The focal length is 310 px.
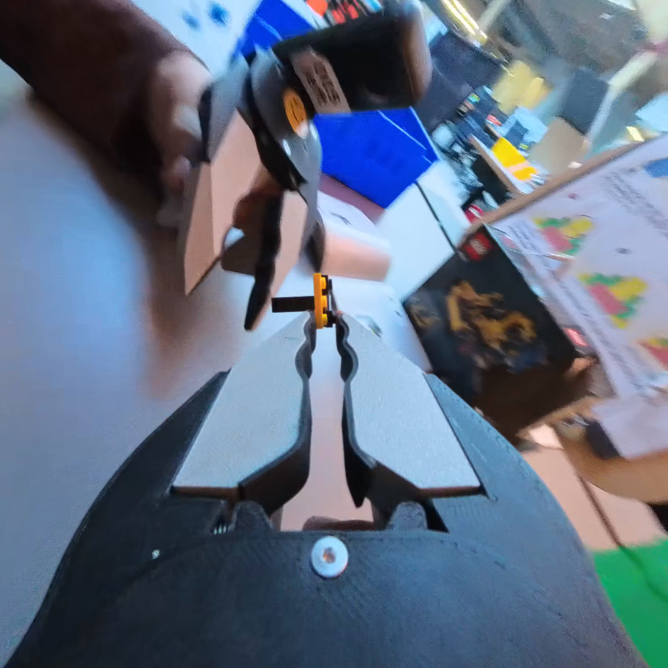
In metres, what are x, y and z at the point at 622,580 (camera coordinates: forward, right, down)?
(0.257, 0.239, 0.205)

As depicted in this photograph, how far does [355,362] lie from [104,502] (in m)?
0.071

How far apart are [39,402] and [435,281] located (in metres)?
0.322

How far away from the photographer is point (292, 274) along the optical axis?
29.3cm

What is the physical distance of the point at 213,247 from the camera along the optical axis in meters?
0.152

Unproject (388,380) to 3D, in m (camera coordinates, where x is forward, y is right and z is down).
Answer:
(0.093, 0.016, 0.014)

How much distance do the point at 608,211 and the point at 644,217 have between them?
0.031 m

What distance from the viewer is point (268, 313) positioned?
0.250 m

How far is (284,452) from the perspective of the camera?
7.0 cm

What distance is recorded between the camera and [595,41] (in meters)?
5.127

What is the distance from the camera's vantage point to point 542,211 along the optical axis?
0.377m

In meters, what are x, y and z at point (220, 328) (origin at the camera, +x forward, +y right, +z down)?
(0.216, -0.080, -0.004)

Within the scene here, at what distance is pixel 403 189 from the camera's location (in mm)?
482

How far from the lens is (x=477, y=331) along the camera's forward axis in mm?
293

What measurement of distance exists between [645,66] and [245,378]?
8.125 meters

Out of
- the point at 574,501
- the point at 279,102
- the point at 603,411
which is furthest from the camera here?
the point at 574,501

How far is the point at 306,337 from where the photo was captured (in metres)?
0.113

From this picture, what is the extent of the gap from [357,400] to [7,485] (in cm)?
14.7

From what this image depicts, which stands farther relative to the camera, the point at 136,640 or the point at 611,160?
the point at 611,160

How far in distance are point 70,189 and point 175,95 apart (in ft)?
0.326

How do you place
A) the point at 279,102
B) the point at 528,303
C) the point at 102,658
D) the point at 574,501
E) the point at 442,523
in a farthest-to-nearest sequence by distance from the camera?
the point at 574,501, the point at 528,303, the point at 279,102, the point at 442,523, the point at 102,658

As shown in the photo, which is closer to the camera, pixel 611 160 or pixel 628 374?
pixel 628 374
